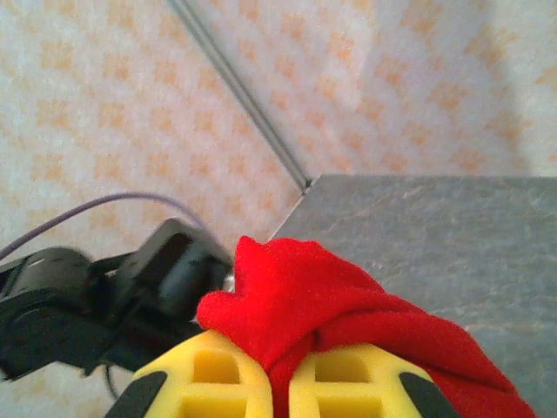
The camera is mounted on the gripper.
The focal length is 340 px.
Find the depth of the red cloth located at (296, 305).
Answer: 67 millimetres.
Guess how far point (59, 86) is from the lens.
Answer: 576 millimetres.
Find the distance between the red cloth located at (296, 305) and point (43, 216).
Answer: 655 millimetres.
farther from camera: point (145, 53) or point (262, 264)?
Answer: Point (145, 53).
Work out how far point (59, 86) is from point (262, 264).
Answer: 665 millimetres.
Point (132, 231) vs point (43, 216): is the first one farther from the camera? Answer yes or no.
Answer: Yes.
